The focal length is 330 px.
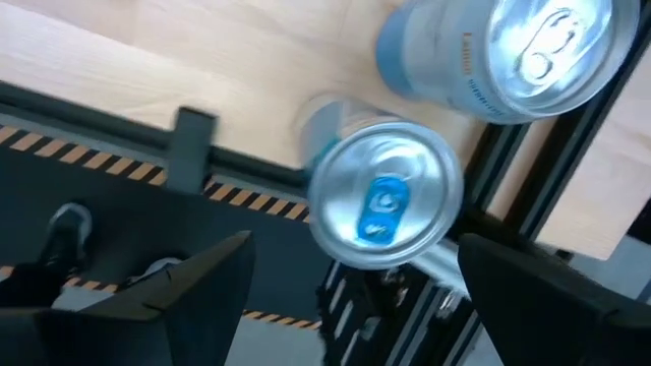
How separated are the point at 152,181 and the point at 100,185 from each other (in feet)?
0.512

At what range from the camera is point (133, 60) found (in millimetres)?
204

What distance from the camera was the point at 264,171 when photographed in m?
0.240

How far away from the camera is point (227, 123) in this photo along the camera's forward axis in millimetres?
225

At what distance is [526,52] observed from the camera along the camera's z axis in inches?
4.42

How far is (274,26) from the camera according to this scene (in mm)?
208

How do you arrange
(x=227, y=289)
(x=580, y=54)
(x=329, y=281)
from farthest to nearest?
(x=329, y=281)
(x=580, y=54)
(x=227, y=289)

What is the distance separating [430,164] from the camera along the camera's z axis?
11.3cm

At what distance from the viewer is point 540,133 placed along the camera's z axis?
0.255 m

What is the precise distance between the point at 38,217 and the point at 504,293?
134.8 centimetres

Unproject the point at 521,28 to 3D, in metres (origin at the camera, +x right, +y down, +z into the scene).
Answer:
(0.065, -0.053, 0.109)

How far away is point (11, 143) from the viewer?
0.948m

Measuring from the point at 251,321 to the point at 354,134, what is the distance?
1379 mm

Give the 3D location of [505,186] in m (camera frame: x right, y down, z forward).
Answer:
(0.144, 0.001, 0.266)

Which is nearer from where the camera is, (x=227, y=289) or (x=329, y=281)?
(x=227, y=289)

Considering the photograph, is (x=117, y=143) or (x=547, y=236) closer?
(x=117, y=143)

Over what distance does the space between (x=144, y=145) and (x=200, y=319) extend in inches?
7.50

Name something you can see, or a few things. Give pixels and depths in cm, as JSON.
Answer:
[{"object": "blue-tabbed can", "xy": [385, 193], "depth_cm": 11.3}, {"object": "plain silver-topped can", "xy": [499, 51], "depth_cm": 11.1}]
